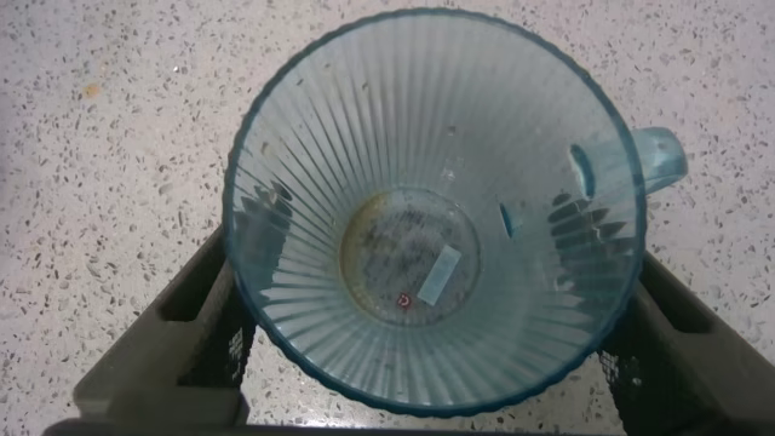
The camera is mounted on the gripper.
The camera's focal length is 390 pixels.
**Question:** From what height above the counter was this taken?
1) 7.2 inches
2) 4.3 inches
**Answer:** 1

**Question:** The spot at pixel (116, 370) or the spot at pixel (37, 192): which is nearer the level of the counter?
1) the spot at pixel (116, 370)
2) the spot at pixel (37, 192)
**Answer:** 2

